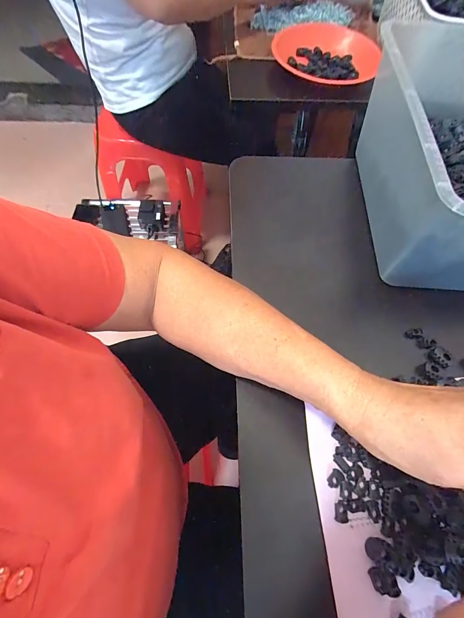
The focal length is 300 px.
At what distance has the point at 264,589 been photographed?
0.318 m

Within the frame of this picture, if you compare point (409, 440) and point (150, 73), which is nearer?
point (409, 440)

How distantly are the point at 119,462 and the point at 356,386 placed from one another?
0.180 meters

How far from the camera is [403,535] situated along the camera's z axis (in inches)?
9.29

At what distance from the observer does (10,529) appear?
0.150 m

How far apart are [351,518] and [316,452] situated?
54 millimetres

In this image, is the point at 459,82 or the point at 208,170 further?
the point at 208,170

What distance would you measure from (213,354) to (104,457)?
0.368 ft

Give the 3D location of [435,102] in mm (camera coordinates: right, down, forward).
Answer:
(358, -363, 520)

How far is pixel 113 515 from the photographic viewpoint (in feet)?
0.655

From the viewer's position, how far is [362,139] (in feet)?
1.377

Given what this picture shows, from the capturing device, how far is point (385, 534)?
0.780ft

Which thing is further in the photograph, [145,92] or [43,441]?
[145,92]

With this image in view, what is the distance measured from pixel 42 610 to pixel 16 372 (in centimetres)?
12.2

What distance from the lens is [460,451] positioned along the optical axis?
0.540 feet

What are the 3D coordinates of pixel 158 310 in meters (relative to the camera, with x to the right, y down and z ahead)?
(-0.071, 0.001, 0.288)

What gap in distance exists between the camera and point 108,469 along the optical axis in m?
0.206

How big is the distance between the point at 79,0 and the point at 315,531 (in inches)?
39.19

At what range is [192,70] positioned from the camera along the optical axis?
78.1cm

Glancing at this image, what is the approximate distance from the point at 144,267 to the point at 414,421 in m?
0.242

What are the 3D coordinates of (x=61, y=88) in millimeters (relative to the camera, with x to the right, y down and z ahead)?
(-935, -1206, 1618)

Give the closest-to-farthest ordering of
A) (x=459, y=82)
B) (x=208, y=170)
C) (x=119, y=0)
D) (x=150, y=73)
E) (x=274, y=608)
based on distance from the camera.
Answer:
(x=274, y=608), (x=459, y=82), (x=119, y=0), (x=150, y=73), (x=208, y=170)

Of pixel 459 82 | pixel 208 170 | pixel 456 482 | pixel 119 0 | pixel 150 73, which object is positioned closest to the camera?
pixel 456 482
